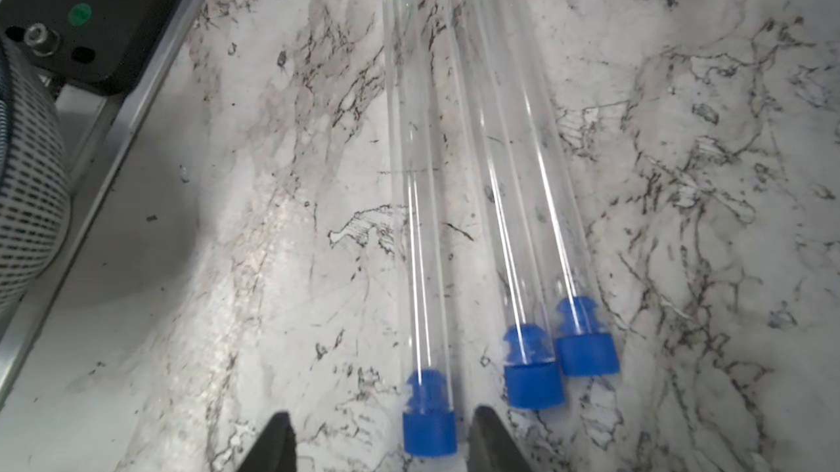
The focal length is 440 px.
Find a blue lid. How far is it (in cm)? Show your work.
Position in the image: (429, 430)
Edge pixels: (403, 434), (456, 433)
Size in the image = sqrt((456 - 403)**2 + (434 - 433)**2) = 53 px
Real size ~ 1.5 cm
Distance from the camera = focal length * real size / size in the image = 440 * 1.5 / 53 = 12.5 cm
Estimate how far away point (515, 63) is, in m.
0.159
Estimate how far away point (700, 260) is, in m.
0.140
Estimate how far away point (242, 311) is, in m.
0.151
